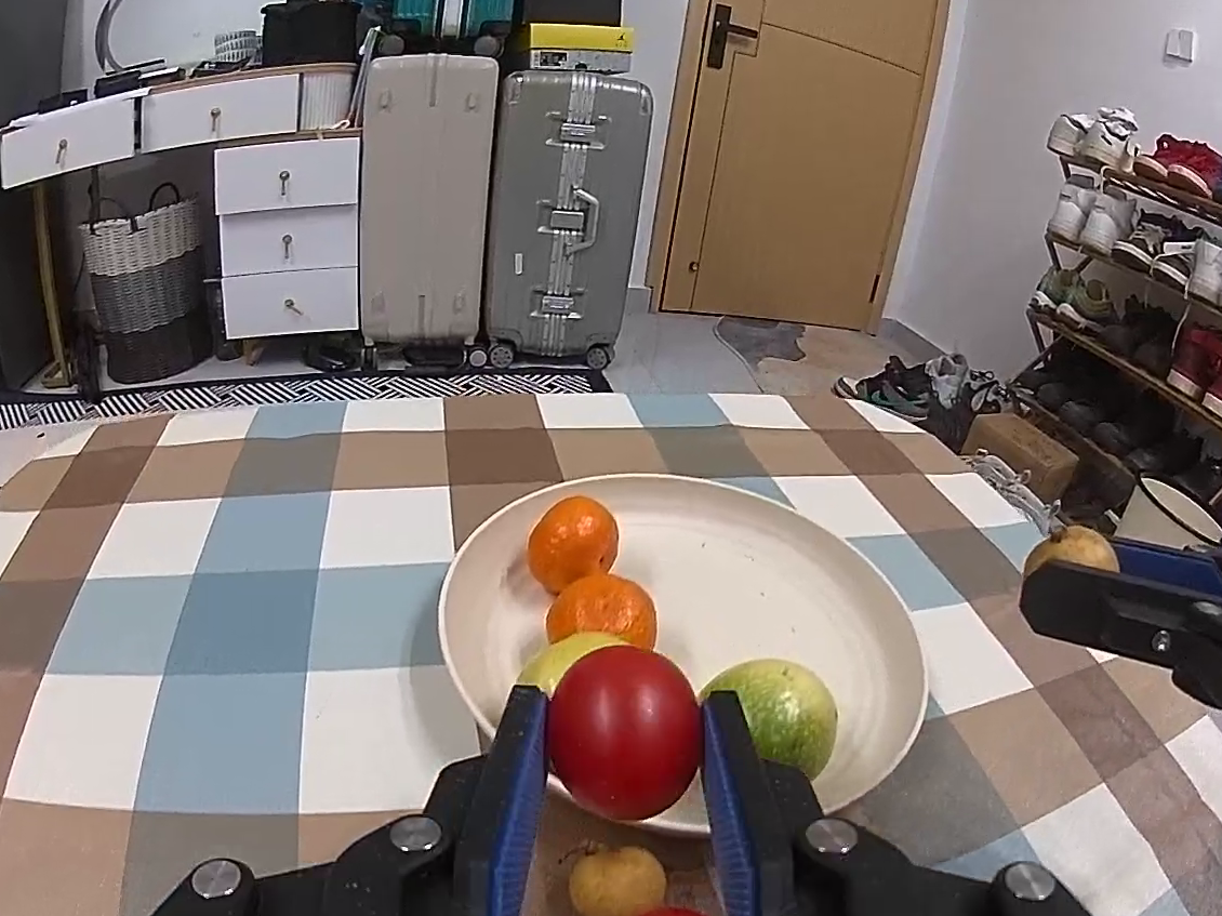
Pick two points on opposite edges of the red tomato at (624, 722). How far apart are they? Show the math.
Physical span ~ 3.2 cm
Edges: (624, 645), (624, 820)
Span in pixels = 820 - 645 = 175 px
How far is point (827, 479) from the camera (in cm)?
41.5
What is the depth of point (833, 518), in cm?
37.9
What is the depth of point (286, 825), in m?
0.184
